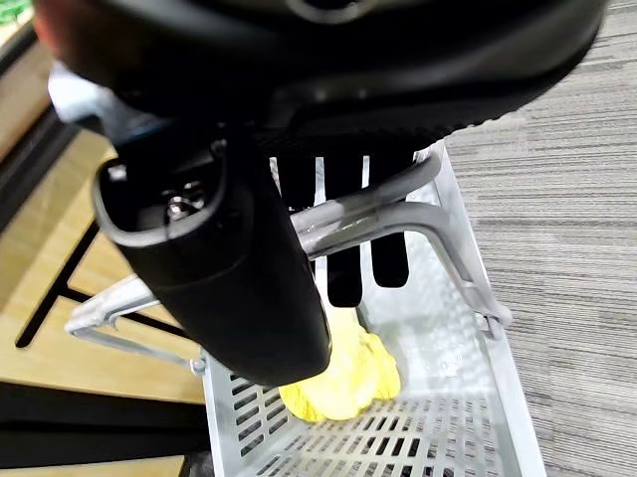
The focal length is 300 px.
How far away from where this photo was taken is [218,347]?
0.07m

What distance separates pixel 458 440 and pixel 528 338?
0.38m

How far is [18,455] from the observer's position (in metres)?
0.33

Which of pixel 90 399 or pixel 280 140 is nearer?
pixel 280 140

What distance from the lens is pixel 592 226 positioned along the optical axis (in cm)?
60.0

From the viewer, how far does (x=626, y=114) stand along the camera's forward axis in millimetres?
676

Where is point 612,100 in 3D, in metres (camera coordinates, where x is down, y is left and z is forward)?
(-0.351, -0.704, 0.705)

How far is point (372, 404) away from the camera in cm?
36.7

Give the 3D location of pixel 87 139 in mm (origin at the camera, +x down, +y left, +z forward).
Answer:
(-137, 292, 380)

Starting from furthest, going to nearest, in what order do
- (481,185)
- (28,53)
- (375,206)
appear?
1. (481,185)
2. (28,53)
3. (375,206)

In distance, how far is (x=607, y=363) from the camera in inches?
19.41

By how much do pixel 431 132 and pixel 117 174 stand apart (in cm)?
6.4

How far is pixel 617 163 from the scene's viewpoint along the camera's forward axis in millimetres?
636

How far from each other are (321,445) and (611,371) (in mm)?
508

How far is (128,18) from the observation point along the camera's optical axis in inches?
1.47

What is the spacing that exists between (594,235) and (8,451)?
0.96 metres

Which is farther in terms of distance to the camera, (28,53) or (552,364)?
(552,364)

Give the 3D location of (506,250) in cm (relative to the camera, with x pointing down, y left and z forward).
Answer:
(0.6, -40.0, 63.9)

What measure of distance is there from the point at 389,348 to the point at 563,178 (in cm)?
59.8

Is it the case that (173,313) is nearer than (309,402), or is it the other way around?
(173,313)

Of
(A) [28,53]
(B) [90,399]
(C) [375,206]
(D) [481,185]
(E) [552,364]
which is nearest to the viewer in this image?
(C) [375,206]

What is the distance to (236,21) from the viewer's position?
38 millimetres

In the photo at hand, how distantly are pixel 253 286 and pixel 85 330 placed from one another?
18.5 cm
